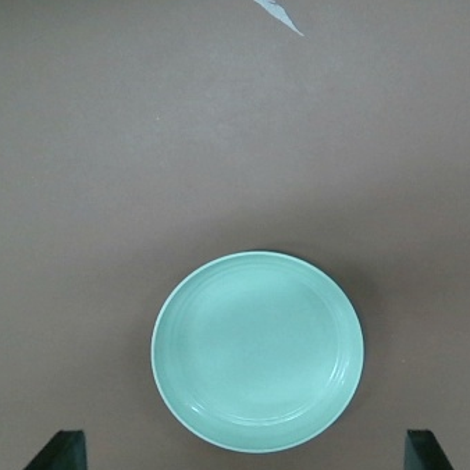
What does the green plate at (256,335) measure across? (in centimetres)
Around 19.7 centimetres.
